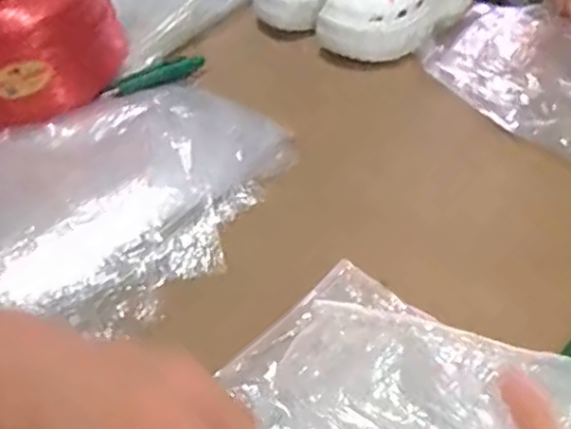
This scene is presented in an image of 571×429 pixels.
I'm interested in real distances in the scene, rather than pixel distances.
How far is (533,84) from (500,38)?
0.121m

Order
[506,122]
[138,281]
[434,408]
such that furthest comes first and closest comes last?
1. [506,122]
2. [138,281]
3. [434,408]

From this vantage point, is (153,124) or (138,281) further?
(153,124)

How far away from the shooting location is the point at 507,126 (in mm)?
791

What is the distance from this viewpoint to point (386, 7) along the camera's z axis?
0.860m

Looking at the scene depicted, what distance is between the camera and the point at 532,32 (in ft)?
3.175

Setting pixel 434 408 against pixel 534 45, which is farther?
pixel 534 45

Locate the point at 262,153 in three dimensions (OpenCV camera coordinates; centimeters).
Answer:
(-2.6, -6.9, 75.8)

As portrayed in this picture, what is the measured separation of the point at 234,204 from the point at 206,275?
9.8 centimetres

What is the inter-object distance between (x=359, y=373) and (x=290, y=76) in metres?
0.484

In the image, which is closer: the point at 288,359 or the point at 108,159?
the point at 288,359

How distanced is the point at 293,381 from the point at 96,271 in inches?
8.65

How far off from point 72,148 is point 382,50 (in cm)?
42.9

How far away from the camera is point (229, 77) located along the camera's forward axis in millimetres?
892

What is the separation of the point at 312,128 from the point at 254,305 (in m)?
0.261

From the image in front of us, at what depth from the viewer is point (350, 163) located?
76.7cm

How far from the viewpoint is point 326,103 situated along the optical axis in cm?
84.4

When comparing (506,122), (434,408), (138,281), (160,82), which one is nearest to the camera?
(434,408)

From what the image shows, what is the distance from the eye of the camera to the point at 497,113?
80.5 cm

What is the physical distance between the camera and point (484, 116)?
0.798m

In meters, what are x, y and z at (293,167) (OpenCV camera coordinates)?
(0.009, -0.054, 0.750)

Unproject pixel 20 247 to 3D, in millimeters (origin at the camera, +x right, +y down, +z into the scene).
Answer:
(-252, 32, 625)

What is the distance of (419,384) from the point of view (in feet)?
1.749
